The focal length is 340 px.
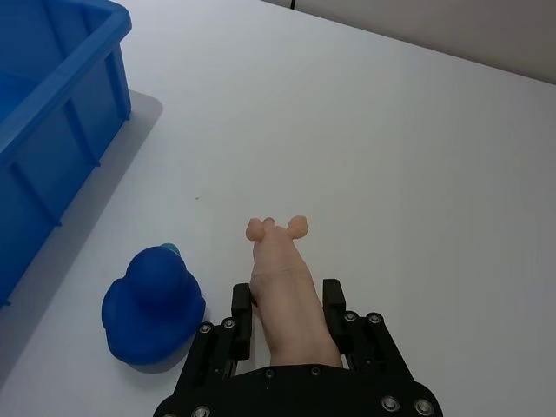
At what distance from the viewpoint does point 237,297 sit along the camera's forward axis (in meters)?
0.161

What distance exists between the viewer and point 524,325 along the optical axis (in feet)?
0.719

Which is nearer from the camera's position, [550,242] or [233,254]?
[233,254]

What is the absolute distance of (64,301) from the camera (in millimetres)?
178

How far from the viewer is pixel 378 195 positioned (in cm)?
26.0

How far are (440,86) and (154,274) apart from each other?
350mm

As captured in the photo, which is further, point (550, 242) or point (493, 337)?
point (550, 242)

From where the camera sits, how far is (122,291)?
0.158m

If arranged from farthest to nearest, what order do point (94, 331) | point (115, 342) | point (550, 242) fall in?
point (550, 242) → point (94, 331) → point (115, 342)

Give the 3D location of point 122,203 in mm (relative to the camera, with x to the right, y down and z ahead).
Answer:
(-98, -3, 216)

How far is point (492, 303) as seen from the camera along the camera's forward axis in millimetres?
224

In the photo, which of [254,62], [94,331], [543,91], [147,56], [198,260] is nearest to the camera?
[94,331]

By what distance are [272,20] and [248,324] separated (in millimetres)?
342

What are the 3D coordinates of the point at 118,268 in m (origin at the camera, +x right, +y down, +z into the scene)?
(-0.089, 0.034, 0.193)

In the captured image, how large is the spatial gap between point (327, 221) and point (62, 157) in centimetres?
16.6

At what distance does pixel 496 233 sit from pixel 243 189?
7.68 inches

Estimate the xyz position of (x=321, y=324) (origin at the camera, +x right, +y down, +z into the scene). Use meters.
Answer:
(0.019, 0.050, 0.148)

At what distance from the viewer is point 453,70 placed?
1.258 ft

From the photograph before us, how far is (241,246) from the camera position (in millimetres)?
215

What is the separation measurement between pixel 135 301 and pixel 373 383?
0.105m

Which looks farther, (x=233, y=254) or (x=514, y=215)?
(x=514, y=215)

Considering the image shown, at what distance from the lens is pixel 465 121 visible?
1.102 feet

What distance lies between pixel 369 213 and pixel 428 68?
22.8cm
